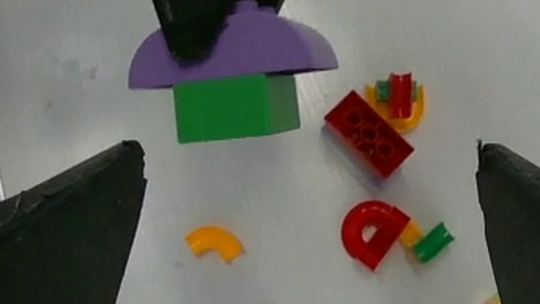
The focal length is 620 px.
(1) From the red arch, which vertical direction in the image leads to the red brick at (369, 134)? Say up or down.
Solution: up
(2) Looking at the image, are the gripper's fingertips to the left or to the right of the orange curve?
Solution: right
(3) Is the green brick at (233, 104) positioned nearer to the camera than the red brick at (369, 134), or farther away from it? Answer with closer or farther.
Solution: closer
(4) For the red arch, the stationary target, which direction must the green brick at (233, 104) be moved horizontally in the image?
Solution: right
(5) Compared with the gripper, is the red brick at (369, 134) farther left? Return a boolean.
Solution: False
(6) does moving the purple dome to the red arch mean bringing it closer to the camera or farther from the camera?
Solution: farther
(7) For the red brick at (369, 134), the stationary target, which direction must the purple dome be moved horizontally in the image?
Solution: right
